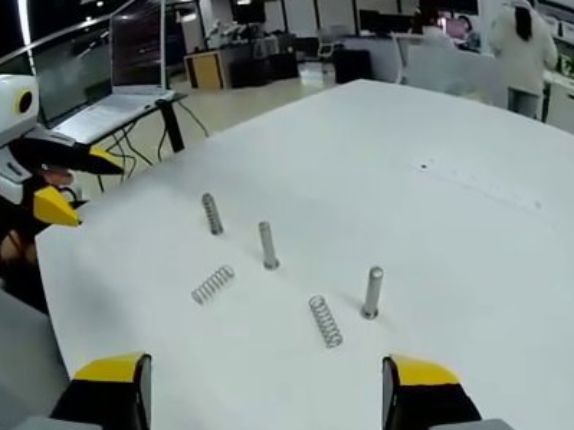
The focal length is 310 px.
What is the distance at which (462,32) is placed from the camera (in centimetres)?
237.4

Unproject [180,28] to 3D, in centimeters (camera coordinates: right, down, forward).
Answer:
(-206.4, -384.7, 508.6)

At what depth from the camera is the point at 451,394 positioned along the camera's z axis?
6.6cm

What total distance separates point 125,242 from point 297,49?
18.050 feet

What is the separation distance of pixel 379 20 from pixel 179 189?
17.878 feet

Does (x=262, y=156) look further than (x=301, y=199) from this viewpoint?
Yes

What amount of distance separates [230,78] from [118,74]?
4.415 m

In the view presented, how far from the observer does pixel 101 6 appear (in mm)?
4099

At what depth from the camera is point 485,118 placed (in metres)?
0.697

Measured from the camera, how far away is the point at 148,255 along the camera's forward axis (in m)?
0.377

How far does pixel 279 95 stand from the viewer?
406.8 centimetres

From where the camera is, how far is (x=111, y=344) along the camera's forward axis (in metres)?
0.262

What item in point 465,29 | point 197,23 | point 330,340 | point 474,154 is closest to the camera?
point 330,340

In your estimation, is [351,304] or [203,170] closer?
[351,304]

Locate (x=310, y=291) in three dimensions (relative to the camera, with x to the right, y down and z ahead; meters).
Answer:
(0.024, 0.078, 0.306)

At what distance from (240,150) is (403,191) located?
0.348 meters

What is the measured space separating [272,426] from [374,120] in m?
0.684

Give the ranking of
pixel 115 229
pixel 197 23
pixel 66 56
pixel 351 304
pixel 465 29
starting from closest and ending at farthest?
pixel 351 304
pixel 115 229
pixel 465 29
pixel 66 56
pixel 197 23

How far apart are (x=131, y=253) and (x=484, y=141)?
722 millimetres

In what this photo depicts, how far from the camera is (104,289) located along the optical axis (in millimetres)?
330

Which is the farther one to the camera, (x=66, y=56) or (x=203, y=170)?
(x=66, y=56)

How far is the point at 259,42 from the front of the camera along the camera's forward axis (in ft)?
15.019

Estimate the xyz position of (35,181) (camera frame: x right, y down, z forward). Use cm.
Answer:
(-22.2, -3.3, 20.2)
